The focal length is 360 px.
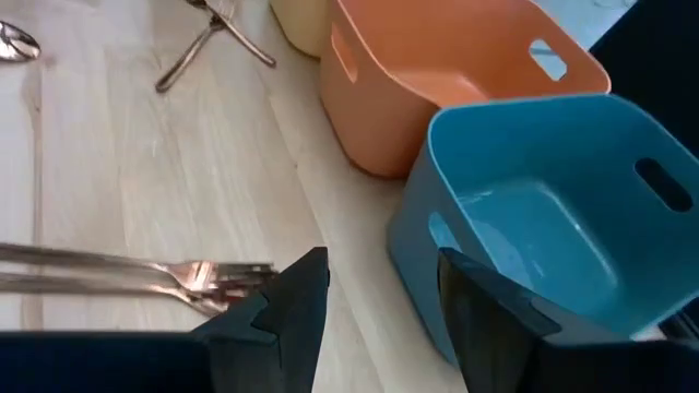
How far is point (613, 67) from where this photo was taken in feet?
3.938

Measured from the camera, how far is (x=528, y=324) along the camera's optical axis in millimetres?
62

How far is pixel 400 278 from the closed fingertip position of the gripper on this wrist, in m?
0.193

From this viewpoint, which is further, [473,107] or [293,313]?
[473,107]

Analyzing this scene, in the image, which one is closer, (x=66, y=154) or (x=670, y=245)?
(x=66, y=154)

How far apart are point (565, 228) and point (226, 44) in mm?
422

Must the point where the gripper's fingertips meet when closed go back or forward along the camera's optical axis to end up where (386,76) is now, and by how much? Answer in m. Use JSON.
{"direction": "forward", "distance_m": 0.138}

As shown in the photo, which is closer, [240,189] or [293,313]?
[293,313]

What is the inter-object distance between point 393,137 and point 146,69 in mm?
246

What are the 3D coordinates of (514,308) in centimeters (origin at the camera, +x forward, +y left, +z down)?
(6.8, -3.2, 2.1)

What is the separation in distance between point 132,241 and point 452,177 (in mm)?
264

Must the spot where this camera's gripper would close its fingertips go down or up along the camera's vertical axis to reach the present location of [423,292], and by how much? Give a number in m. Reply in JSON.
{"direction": "down", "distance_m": 0.050}

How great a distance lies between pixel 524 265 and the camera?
1.110ft

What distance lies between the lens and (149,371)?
0.036m

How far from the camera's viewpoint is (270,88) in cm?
37.1

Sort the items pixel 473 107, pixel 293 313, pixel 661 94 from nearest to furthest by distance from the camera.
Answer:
1. pixel 293 313
2. pixel 473 107
3. pixel 661 94

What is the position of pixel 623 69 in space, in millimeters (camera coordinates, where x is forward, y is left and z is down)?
(1170, -909, -431)

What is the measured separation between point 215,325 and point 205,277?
20.4cm

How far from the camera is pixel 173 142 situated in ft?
0.987

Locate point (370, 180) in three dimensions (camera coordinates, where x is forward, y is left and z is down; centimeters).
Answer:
(34.3, -2.0, -1.7)

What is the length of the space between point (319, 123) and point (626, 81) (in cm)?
127.1

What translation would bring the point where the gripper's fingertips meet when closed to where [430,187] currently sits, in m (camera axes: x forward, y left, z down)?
(0.109, -0.039, -0.025)

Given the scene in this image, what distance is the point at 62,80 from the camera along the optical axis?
30.2 centimetres

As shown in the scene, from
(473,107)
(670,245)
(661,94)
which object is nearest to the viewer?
(473,107)

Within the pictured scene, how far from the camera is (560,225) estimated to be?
1.258ft

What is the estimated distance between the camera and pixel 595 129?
1.134 ft

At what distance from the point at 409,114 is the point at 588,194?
9.88 inches
